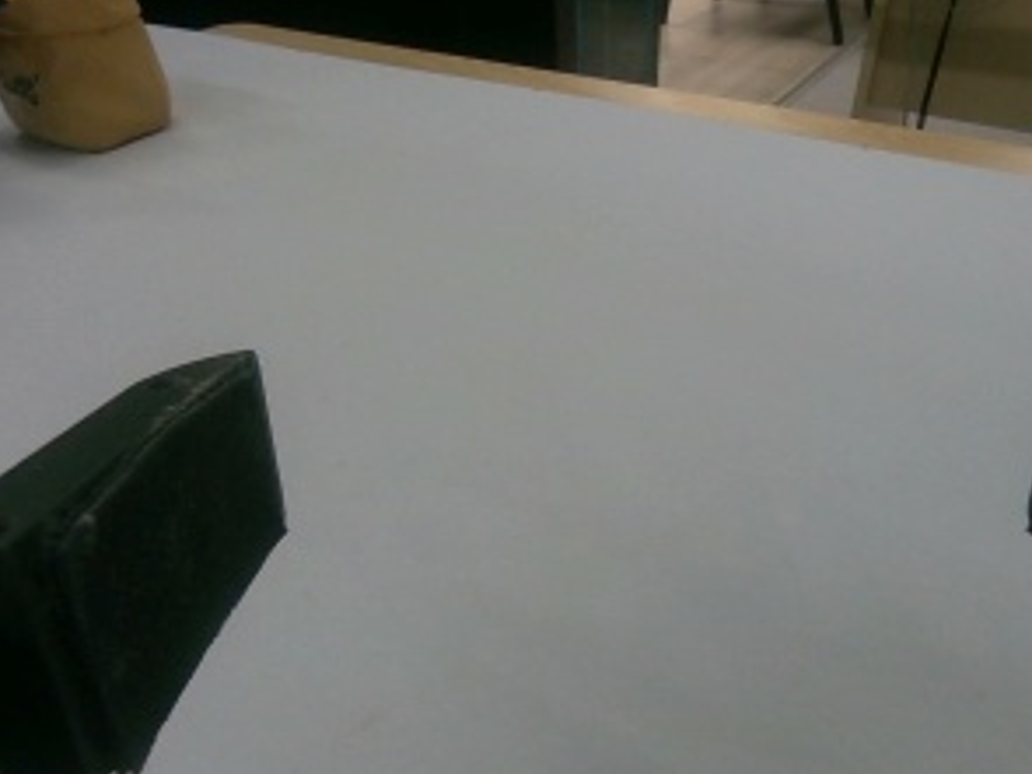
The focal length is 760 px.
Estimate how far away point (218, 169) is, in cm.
38.1
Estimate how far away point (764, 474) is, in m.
0.21
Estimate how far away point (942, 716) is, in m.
0.15
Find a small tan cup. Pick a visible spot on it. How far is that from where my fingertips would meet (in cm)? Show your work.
Where the fingertips would meet: at (660, 440), depth ≈ 11.2 cm
Small tan cup: at (64, 40), depth ≈ 36.5 cm
Forward = object depth - fingertip depth = 36.5 - 11.2 = 25.3 cm
Right of the fingertips ≈ -26.8 cm
Down from the fingertips ≈ -17.8 cm
Total distance = √(forward² + right² + down²) = √(25.3² + (-26.8)² + (-17.8)²) = 40.9 cm
